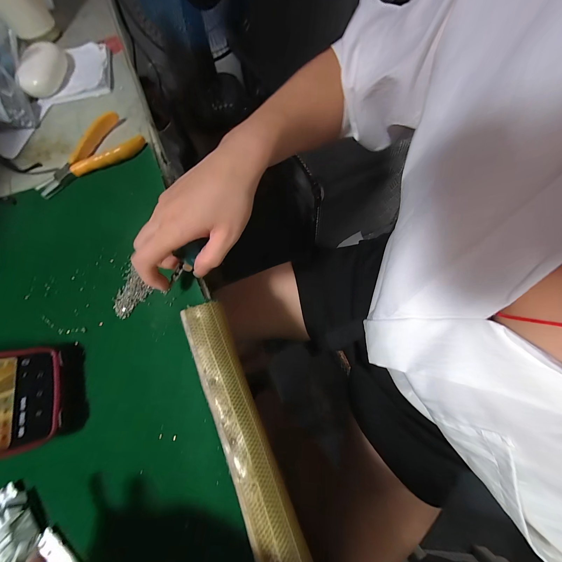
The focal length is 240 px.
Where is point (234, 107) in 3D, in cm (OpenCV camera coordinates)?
(-15.2, -56.3, 78.7)

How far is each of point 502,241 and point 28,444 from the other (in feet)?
1.24

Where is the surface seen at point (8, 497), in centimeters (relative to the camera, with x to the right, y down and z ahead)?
(-22.2, 17.7, 19.7)

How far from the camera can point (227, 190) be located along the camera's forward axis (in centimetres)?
19.8

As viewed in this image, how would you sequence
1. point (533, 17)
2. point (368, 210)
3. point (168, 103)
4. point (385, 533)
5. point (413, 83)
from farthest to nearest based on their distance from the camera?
point (368, 210), point (168, 103), point (385, 533), point (413, 83), point (533, 17)

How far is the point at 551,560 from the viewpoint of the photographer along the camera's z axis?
14.8 centimetres

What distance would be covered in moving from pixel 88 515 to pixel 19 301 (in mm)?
224

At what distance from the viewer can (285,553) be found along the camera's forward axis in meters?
0.19

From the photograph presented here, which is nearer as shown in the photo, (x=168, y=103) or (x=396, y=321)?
(x=396, y=321)

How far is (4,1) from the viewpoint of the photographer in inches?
14.58

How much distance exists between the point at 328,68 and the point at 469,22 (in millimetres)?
129

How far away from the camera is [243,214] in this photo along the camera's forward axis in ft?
0.69

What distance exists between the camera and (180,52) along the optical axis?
27.09 inches

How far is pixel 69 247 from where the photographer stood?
11.13 inches

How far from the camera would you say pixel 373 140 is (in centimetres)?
29.2

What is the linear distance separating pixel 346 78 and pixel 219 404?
342 millimetres

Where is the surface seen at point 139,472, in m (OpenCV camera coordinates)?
(-0.121, 0.164, 0.206)

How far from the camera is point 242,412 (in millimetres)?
219

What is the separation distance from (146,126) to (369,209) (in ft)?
2.82

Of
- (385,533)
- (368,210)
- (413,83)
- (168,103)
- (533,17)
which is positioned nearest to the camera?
(533,17)

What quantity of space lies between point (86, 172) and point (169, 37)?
612mm

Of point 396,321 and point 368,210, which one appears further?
point 368,210

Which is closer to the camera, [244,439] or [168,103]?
[244,439]
